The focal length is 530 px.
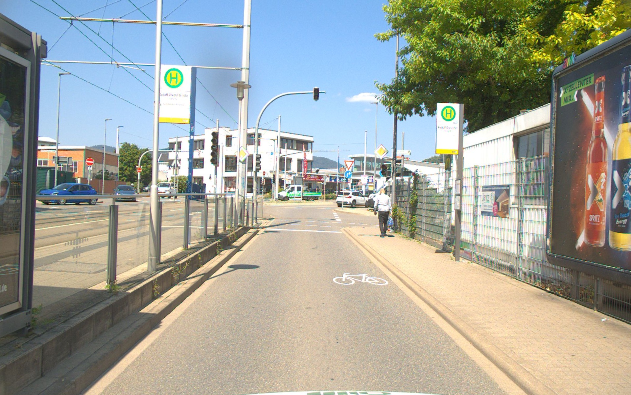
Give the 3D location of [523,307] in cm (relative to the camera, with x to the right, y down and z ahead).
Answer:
(266, 141, 695)

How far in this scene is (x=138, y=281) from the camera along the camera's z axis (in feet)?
22.1

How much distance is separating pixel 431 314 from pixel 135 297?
3636mm

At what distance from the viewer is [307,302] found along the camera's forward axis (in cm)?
745

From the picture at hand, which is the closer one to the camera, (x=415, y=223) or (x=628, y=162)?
(x=628, y=162)

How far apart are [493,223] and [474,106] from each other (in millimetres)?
7280

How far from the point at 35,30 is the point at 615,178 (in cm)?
639

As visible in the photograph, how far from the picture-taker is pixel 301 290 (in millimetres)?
8454

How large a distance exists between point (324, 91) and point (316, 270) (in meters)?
17.1

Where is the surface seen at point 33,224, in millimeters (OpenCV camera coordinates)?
(-2267, 227, 4194)

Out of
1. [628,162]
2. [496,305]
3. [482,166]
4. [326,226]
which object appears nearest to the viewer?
[628,162]

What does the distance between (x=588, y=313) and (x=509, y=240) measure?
4.71 m

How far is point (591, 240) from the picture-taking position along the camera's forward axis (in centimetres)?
697

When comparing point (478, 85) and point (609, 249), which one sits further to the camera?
point (478, 85)

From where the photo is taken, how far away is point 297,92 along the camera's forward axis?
2657 cm

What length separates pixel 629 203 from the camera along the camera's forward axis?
20.3 ft

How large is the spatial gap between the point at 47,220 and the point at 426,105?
13.6 meters

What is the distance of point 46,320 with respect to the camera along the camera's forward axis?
4.58 metres

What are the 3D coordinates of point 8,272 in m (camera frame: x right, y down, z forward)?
(-2.34, 0.56, 3.98)

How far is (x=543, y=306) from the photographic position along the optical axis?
7018mm

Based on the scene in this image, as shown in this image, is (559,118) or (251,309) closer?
(251,309)

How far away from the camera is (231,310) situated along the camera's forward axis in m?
6.93

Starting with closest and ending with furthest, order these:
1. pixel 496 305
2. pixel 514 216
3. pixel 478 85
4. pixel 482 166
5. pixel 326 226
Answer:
1. pixel 496 305
2. pixel 514 216
3. pixel 482 166
4. pixel 478 85
5. pixel 326 226
